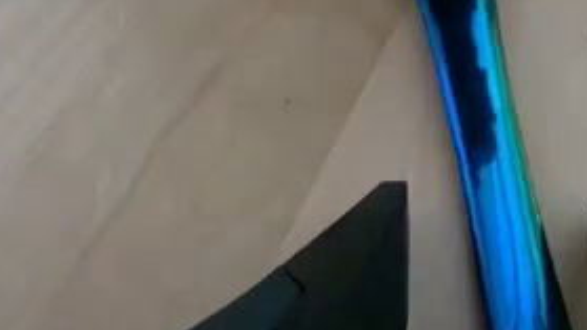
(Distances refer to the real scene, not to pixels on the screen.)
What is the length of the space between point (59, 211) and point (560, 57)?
9.1cm

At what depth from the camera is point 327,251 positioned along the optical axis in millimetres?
81

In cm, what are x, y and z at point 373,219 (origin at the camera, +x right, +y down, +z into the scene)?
(1.1, 0.7, 9.0)

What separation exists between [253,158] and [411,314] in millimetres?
37

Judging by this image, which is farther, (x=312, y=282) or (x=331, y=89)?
(x=331, y=89)

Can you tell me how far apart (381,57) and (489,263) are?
0.144ft

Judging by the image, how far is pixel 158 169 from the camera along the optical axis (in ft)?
0.399

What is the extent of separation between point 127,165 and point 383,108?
4.4 cm

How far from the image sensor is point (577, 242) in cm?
10.6

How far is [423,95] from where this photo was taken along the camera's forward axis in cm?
12.1

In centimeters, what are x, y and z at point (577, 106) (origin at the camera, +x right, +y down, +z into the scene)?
(5.1, -1.0, 11.6)

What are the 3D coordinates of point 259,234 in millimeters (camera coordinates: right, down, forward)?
(-5, 11, 114)

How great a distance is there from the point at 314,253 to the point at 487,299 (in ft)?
0.118

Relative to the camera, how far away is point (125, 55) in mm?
133

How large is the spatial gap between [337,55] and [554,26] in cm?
4.2

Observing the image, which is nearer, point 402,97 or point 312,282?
point 312,282

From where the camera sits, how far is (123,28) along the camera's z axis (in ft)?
0.444

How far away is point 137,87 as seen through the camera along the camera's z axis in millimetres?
129

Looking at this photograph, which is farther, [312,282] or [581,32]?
[581,32]

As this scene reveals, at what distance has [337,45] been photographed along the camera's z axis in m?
0.128

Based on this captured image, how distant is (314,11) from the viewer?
0.433ft
